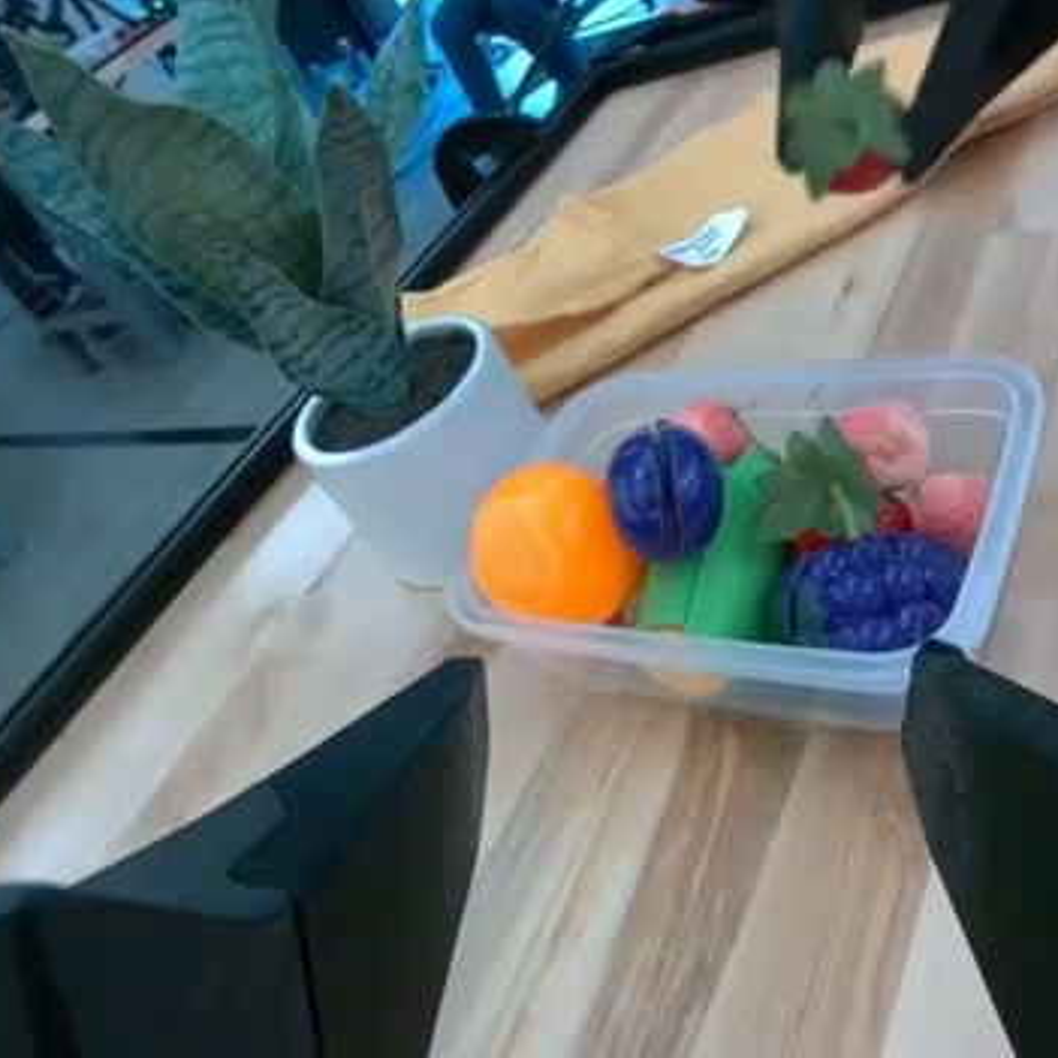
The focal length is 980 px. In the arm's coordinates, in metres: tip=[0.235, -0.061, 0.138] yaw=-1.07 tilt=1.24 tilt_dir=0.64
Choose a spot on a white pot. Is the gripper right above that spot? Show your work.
White pot: at (411, 483)
Going straight down, the gripper lands: below the picture
Offset right in the picture ≈ -0.131 m
Offset up in the picture ≈ 0.227 m
Picture right, in the arm's axes = (cos(yaw), sin(yaw)) = (cos(-1.07), sin(-1.07)) = (0.480, -0.877)
Picture up, in the arm's axes = (-sin(yaw), cos(yaw)) = (0.877, 0.480)
Move = offset right × picture right + offset up × picture up = -0.131 × (0.480, -0.877) + 0.227 × (0.877, 0.480) = (0.136, 0.224) m
Target = tip + move = (0.235, -0.061) + (0.136, 0.224) = (0.371, 0.163) m
Distance to move = √(0.136² + 0.224²) = 0.262 m
Lined up (within 0.02 m)? 0.262 ≥ 0.02, so no
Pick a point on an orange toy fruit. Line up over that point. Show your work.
Orange toy fruit: at (550, 559)
Going straight down, the gripper lands: below the picture
Offset right in the picture ≈ -0.065 m
Offset up in the picture ≈ 0.146 m
Picture right, in the arm's axes = (cos(yaw), sin(yaw)) = (cos(-1.07), sin(-1.07)) = (0.480, -0.877)
Picture up, in the arm's axes = (-sin(yaw), cos(yaw)) = (0.877, 0.480)
Move = offset right × picture right + offset up × picture up = -0.065 × (0.480, -0.877) + 0.146 × (0.877, 0.480) = (0.097, 0.127) m
Target = tip + move = (0.235, -0.061) + (0.097, 0.127) = (0.332, 0.066) m
Distance to move = √(0.097² + 0.127²) = 0.160 m
Lined up already (within 0.02 m)? 0.160 ≥ 0.02, so no
